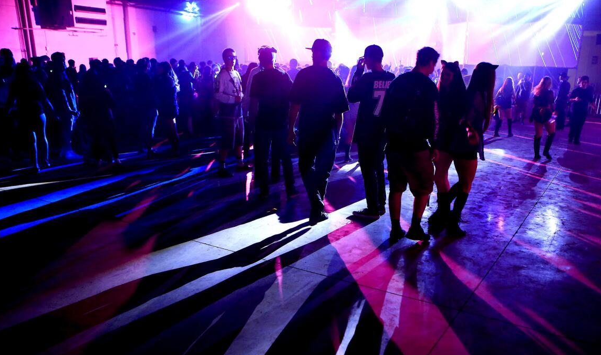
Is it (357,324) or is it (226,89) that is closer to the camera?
(357,324)

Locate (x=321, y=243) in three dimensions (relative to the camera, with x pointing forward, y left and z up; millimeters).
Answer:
(4454, -232, -720)

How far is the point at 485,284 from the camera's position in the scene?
140 inches

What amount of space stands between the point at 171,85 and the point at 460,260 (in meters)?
7.16

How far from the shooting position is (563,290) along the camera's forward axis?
3457 millimetres

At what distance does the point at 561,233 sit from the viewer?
477cm

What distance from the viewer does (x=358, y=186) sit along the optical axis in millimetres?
6810

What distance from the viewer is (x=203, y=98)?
1287 cm

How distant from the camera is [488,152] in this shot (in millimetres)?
9839

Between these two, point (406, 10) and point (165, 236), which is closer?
point (165, 236)

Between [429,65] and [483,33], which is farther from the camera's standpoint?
[483,33]

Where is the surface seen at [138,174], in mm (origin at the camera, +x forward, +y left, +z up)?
(7621, 3025, 64)

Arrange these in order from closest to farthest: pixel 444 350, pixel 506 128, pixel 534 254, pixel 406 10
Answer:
pixel 444 350, pixel 534 254, pixel 506 128, pixel 406 10

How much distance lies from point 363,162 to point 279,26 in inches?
1117

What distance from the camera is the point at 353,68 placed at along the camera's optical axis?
9547mm

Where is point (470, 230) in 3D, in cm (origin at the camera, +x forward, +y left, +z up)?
(486, -203, -64)

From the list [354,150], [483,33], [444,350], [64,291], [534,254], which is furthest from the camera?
[483,33]

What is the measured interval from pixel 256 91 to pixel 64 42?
1326 cm

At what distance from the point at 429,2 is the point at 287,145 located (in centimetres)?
2527

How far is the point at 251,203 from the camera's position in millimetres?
5838

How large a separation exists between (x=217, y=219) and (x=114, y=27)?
50.8 ft

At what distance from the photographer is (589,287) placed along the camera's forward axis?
3507mm

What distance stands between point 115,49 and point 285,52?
17188 mm
